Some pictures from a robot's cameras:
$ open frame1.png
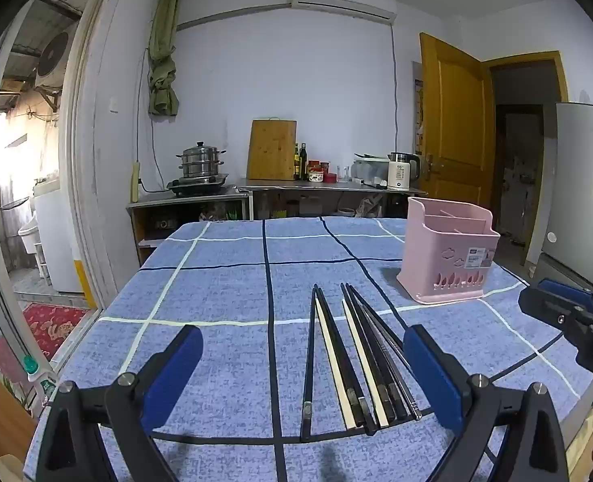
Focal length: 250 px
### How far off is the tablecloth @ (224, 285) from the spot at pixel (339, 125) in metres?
1.67 m

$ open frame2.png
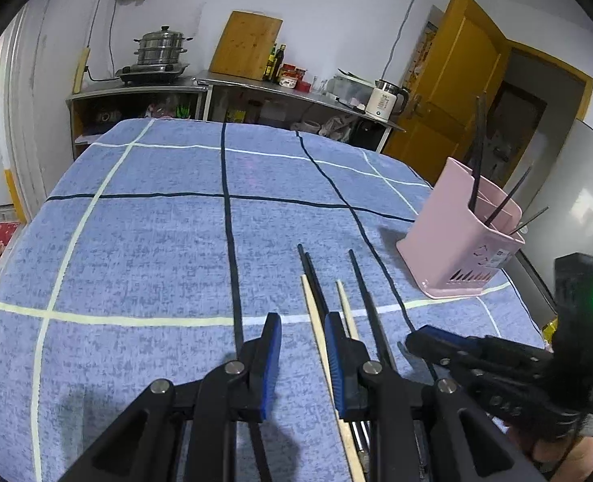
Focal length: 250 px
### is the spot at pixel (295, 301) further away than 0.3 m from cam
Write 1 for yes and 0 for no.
0

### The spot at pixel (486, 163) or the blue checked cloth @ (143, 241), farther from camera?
The spot at pixel (486, 163)

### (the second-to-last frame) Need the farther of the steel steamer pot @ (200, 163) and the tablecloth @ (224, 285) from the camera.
The steel steamer pot

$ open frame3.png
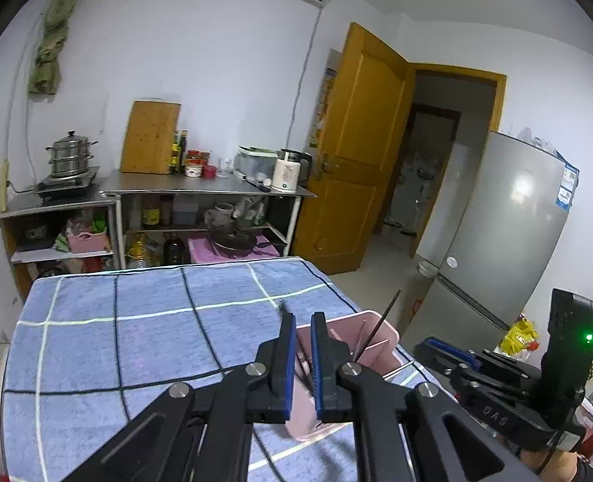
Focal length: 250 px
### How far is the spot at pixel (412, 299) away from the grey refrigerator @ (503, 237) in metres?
1.39 m

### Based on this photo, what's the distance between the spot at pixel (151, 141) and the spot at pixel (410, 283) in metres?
2.54 m

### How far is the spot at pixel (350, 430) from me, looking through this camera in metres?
0.28 m

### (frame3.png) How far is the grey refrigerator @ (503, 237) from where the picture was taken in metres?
0.80 m

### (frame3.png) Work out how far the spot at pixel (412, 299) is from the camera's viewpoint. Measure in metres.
2.06 m

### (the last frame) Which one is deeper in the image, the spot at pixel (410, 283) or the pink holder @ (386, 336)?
The spot at pixel (410, 283)

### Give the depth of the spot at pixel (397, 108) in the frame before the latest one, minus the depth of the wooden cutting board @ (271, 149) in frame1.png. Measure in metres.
-0.43 m

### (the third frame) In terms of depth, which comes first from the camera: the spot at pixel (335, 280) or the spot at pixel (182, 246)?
The spot at pixel (182, 246)

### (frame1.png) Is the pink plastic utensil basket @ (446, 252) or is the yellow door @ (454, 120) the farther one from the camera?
The yellow door

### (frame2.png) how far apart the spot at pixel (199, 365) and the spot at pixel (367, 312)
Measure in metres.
0.15 m

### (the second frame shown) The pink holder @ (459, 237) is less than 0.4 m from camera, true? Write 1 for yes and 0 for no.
1

